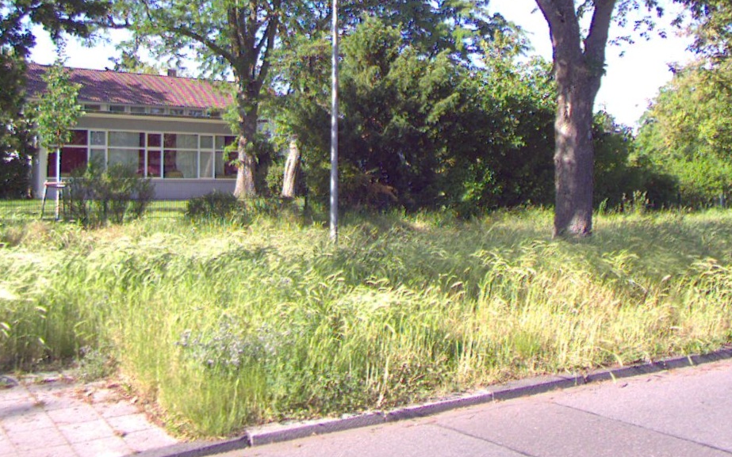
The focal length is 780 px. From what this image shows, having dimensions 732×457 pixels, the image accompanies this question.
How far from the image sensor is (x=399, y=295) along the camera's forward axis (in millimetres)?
6308

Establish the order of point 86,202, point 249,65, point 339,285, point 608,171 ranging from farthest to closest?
point 249,65 > point 608,171 > point 86,202 > point 339,285

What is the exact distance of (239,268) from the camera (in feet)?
24.4

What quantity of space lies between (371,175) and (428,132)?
2.21 metres

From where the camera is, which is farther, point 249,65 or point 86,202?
point 249,65

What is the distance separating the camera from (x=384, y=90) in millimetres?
20648

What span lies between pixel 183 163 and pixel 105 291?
34987mm

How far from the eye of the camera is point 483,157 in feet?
74.1

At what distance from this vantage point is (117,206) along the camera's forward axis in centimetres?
1665

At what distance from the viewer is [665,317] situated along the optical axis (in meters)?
8.13

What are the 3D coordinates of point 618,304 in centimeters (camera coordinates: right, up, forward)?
(225, -64, 743)

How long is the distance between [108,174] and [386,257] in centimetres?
974

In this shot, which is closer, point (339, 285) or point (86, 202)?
point (339, 285)

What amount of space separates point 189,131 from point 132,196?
2551cm

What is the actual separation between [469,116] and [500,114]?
1270mm

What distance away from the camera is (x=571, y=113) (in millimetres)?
10913

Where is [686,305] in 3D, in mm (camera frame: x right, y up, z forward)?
(3106, -703, 8155)

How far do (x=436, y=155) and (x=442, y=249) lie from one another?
13.4 metres

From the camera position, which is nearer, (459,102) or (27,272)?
(27,272)

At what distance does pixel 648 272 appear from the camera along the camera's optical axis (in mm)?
8806

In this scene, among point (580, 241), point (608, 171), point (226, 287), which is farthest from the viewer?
point (608, 171)

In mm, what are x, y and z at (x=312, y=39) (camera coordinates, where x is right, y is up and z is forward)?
(-2092, 7155, 30197)

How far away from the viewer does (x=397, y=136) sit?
21.2 meters
